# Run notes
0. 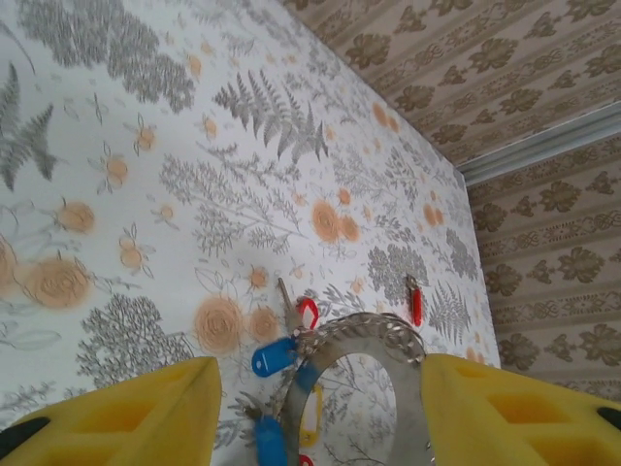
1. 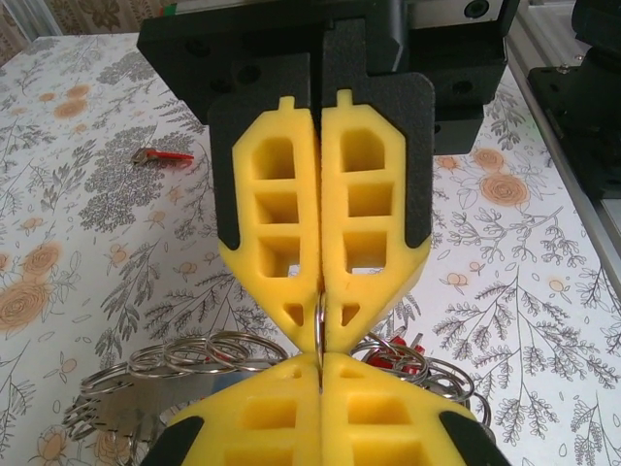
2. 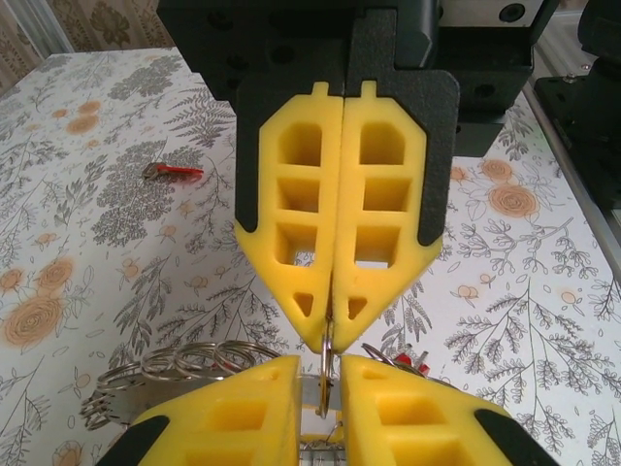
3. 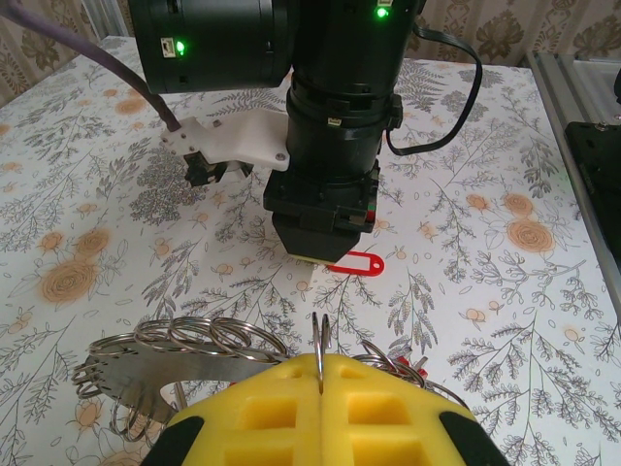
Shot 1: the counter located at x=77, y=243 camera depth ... 0.320 metres
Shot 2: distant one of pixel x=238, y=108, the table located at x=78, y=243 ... the table located at x=78, y=243
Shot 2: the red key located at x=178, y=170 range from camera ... 0.378 metres
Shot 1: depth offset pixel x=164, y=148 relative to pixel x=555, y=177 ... 0.068 metres
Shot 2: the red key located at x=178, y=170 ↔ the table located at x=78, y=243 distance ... 0.112 metres
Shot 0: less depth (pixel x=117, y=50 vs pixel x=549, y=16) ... pixel x=117, y=50
